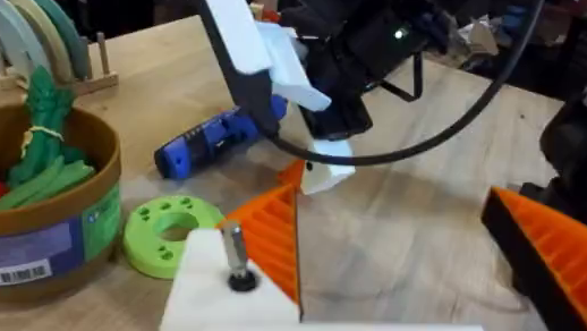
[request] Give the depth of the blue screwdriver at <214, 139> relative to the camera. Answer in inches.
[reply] 18.2
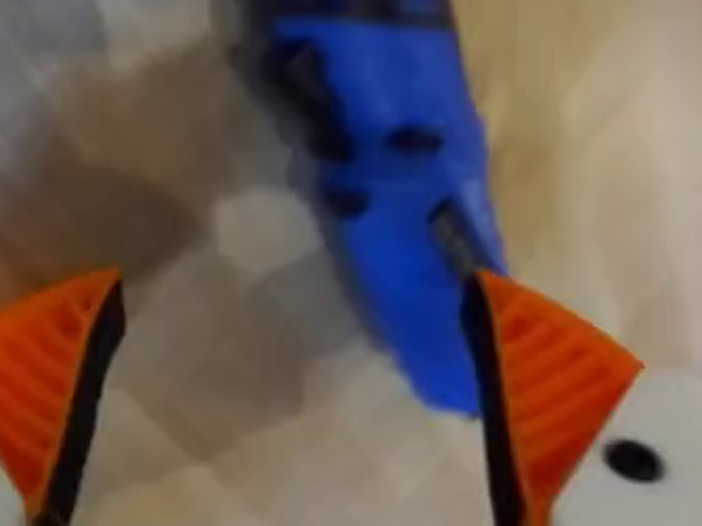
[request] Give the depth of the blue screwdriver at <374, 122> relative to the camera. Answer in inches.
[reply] 7.4
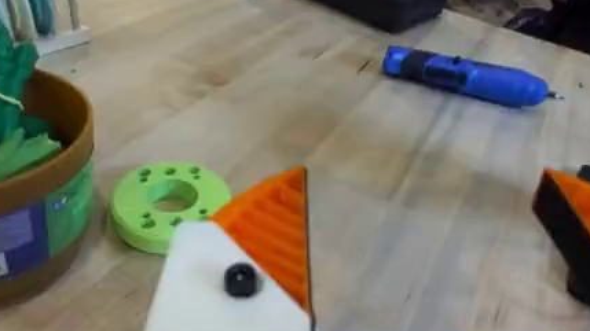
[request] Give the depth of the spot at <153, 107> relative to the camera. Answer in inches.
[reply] 20.1
